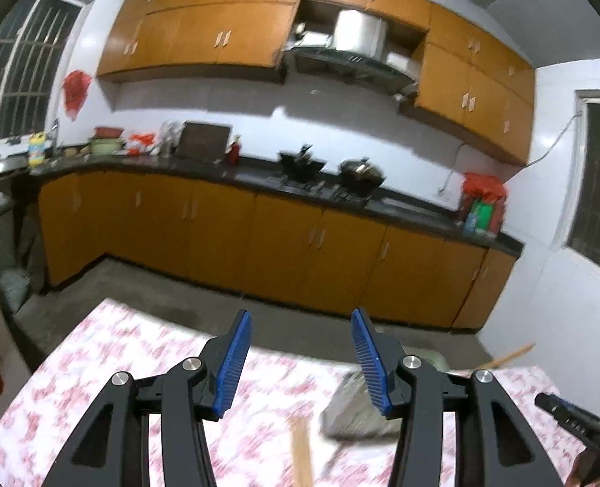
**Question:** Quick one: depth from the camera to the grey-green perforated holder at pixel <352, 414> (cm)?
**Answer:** around 25 centimetres

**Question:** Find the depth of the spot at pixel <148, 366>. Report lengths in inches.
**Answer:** around 13 inches

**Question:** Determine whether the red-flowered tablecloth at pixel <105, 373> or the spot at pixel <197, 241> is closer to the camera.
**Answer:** the red-flowered tablecloth at pixel <105, 373>

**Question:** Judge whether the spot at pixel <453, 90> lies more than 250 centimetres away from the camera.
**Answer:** no

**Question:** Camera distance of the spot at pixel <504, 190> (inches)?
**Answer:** around 63 inches

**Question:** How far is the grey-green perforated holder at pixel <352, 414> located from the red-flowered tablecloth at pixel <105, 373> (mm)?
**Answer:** around 368 millimetres

